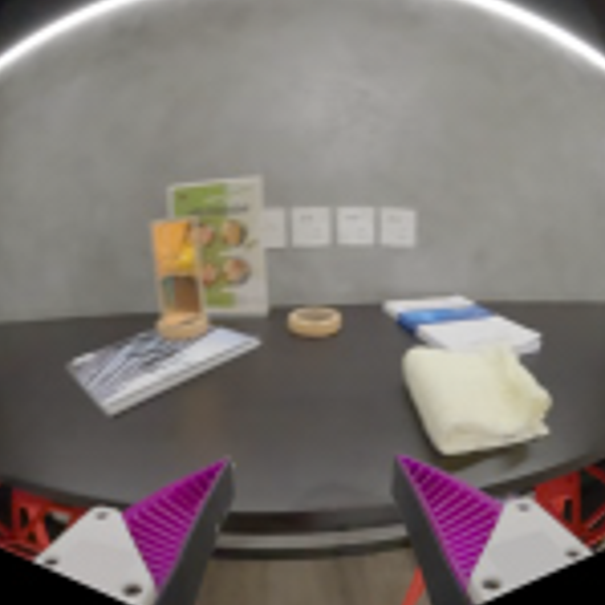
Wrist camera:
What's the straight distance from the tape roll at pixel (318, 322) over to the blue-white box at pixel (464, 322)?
roughly 295 millimetres
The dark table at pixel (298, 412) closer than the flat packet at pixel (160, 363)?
yes
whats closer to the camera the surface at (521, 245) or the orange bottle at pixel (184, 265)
the orange bottle at pixel (184, 265)
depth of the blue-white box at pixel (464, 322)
roughly 662 millimetres
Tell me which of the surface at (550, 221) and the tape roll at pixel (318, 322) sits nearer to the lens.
the tape roll at pixel (318, 322)
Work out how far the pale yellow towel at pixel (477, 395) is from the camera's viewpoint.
roughly 382 millimetres
